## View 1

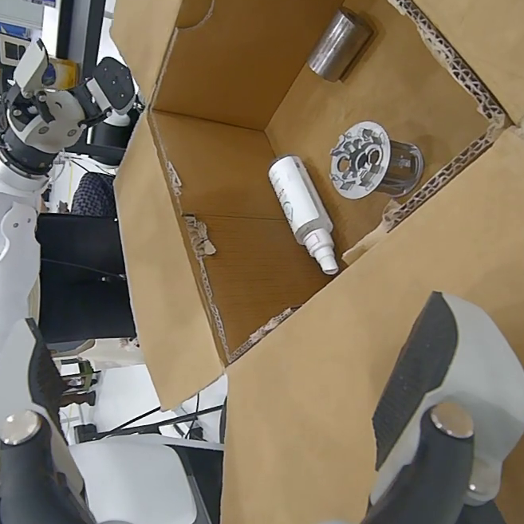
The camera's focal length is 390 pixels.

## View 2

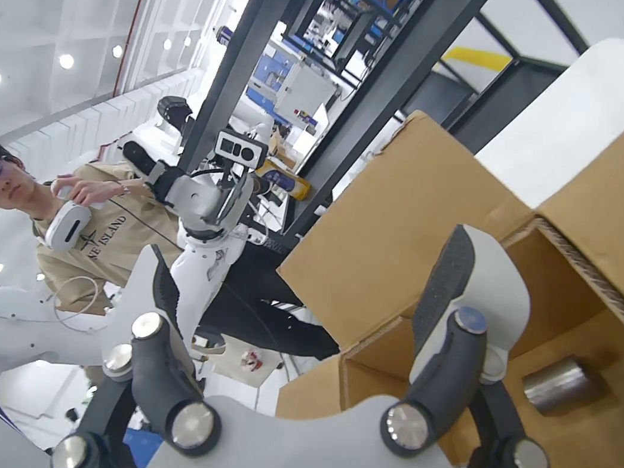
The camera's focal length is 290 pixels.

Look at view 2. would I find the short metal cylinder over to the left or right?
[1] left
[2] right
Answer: 2
